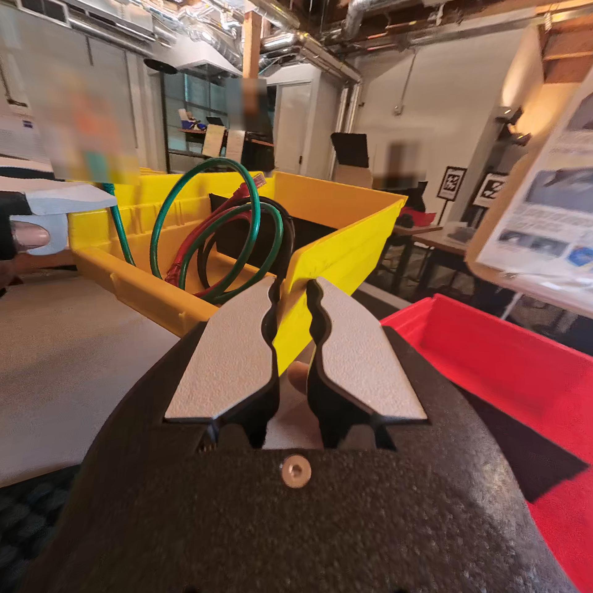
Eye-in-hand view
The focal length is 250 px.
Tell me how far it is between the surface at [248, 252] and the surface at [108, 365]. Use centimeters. approximately 28.2 cm
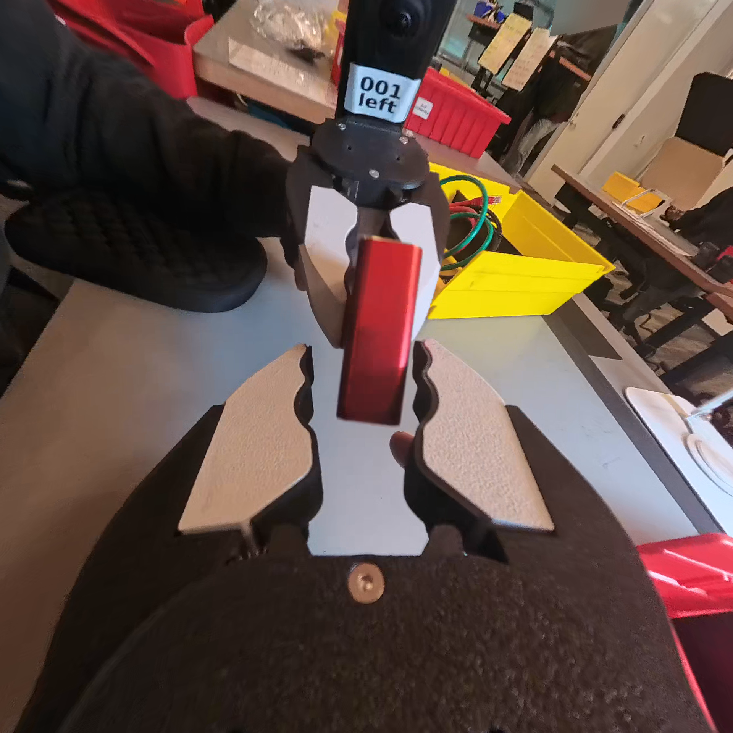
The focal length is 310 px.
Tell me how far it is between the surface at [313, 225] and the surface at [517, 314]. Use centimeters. approximately 38.5 cm
